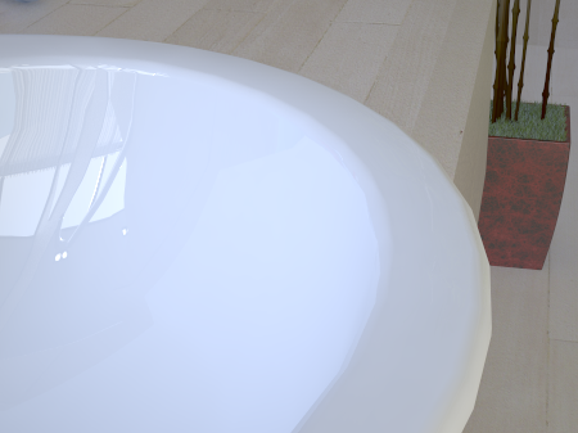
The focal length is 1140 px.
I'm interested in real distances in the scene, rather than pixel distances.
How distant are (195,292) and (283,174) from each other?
0.26ft

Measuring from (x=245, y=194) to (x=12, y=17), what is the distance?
0.27 metres

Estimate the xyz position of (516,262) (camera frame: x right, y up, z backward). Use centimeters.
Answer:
(42, -9, -209)

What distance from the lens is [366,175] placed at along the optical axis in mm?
498

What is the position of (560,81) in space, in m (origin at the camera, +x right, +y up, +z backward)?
(0.75, 0.37, -3.08)

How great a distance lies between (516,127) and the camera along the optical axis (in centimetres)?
201

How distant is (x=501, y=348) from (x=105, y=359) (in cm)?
133

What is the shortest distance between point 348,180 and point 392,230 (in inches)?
2.7

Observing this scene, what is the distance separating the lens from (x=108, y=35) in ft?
2.40

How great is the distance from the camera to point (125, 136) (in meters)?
0.65

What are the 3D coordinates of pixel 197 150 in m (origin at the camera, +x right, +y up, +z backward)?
(-0.05, 0.04, -0.62)

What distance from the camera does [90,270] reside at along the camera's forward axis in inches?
25.1

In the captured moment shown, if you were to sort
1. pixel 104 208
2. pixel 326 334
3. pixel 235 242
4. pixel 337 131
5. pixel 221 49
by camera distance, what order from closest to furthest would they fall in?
pixel 326 334, pixel 337 131, pixel 235 242, pixel 104 208, pixel 221 49

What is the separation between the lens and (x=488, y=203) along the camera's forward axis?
203cm

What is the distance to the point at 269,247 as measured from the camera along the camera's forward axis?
565 millimetres

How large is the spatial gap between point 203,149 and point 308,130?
0.09 meters

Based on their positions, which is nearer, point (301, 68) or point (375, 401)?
point (375, 401)

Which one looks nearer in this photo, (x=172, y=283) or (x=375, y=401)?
(x=375, y=401)

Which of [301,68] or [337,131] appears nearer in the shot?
[337,131]

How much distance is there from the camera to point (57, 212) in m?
0.65

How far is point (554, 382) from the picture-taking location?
175cm

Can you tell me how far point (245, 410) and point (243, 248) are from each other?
0.10 meters

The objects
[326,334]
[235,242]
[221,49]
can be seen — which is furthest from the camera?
[221,49]
